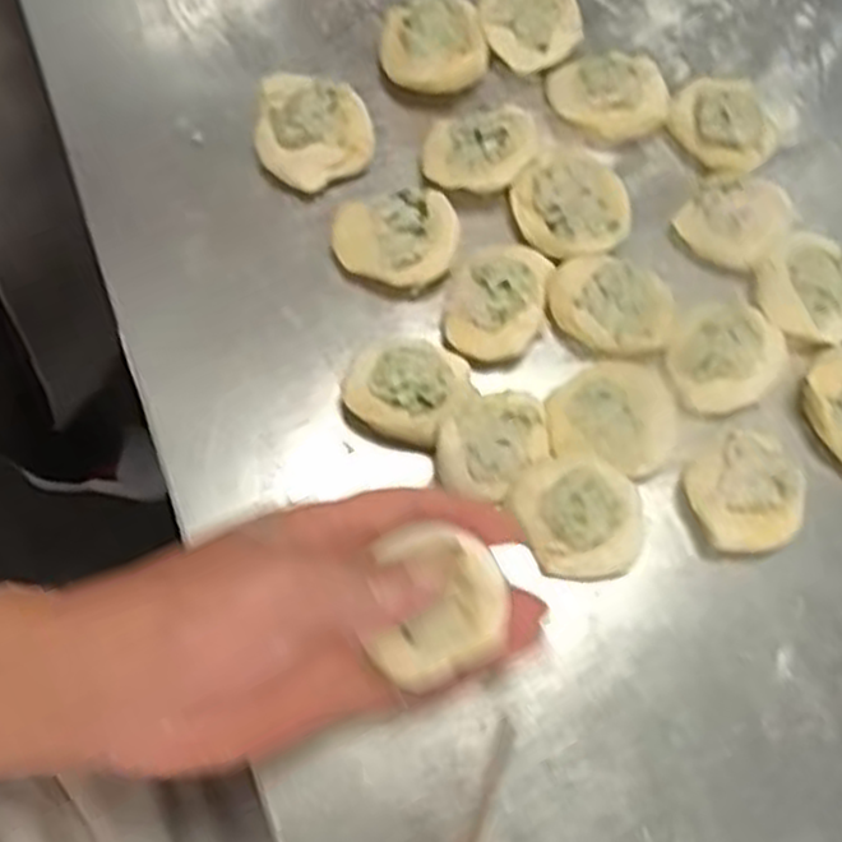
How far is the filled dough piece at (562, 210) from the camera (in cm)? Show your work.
Opposite edges: (509, 203), (630, 203)
Real size: about 6.0 cm
Apparent size = 630 - 509 = 121 px
Focal length: about 980 px
Distance from the camera = focal length * real size / apparent size = 980 * 6.0 / 121 = 48.6 cm
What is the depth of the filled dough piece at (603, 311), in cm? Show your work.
Opposite edges: (548, 305), (674, 305)
Real size: about 6.1 cm
Apparent size = 674 - 548 = 126 px
Distance from the camera = focal length * real size / apparent size = 980 * 6.1 / 126 = 47.4 cm
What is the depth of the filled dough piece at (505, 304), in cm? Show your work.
Opposite edges: (498, 245), (498, 364)
Real size: about 5.6 cm
Apparent size = 364 - 245 = 119 px
Distance from the camera = focal length * real size / apparent size = 980 * 5.6 / 119 = 46.1 cm
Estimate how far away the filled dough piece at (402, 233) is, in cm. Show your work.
Opposite edges: (330, 238), (460, 238)
Real size: about 6.3 cm
Apparent size = 460 - 330 = 130 px
Distance from the camera = focal length * real size / apparent size = 980 * 6.3 / 130 = 47.5 cm
